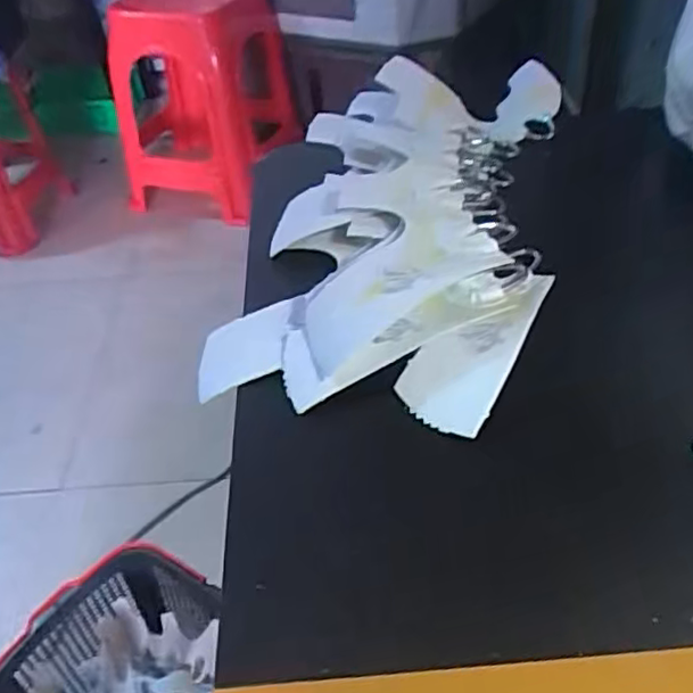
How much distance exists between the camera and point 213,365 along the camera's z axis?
1.000 ft

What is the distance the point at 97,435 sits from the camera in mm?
1248

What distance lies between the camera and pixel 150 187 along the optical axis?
158.0 centimetres

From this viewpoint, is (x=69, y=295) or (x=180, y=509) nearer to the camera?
(x=180, y=509)

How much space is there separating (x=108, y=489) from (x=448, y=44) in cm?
91.1

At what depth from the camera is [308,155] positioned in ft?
1.276

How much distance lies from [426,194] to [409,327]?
2.89 inches

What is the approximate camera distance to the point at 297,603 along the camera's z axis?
28.8 centimetres

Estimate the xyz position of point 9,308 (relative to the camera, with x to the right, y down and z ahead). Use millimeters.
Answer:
(-763, -85, 1641)

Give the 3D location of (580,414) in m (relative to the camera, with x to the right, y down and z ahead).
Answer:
(0.105, 0.031, 0.324)

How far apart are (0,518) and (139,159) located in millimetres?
762

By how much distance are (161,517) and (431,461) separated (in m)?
1.008

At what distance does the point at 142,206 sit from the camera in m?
1.644

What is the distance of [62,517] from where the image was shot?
120.7cm

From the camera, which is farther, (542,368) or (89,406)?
(89,406)

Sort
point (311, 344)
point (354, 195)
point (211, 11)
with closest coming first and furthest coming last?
point (311, 344), point (354, 195), point (211, 11)

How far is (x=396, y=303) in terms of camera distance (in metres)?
0.284

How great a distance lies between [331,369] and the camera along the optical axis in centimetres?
28.2

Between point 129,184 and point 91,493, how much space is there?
76.0 centimetres

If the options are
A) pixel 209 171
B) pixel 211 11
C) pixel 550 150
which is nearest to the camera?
pixel 550 150

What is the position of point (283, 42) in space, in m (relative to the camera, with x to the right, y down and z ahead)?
(-0.097, -0.473, 1.128)

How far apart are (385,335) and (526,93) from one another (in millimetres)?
198

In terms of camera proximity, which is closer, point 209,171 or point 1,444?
point 1,444
